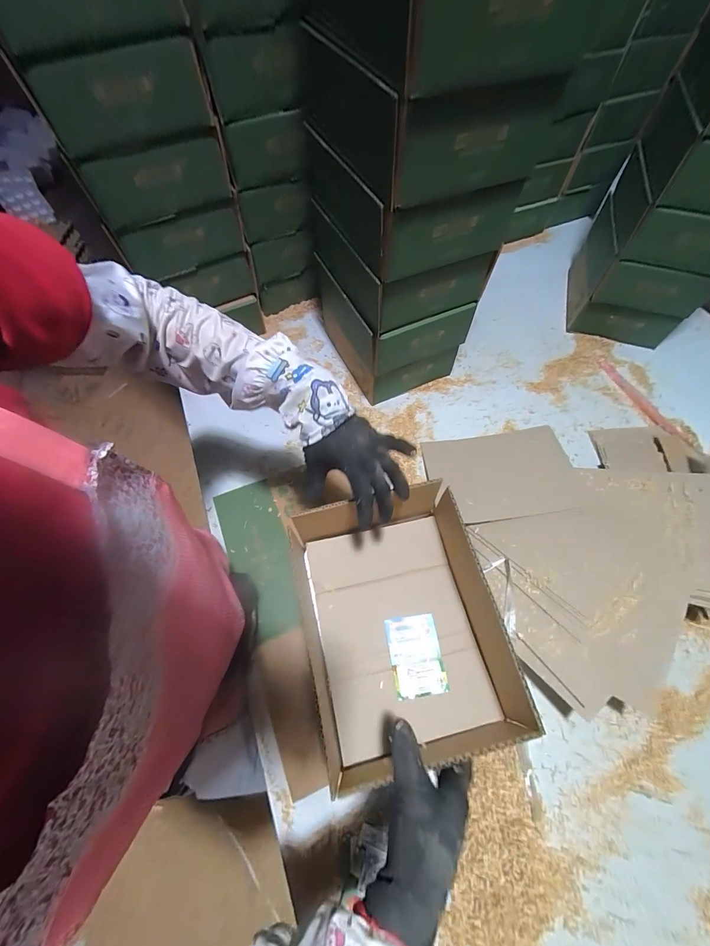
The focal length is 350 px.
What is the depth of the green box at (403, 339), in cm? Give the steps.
Edges: (318, 280), (470, 327)
True size ~ 30.0 cm
Apparent size = sqrt((470 - 318)**2 + (327 - 280)**2) = 159 px
Distance = focal length * true size / apparent size = 350 * 30.0 / 159 = 66.0 cm
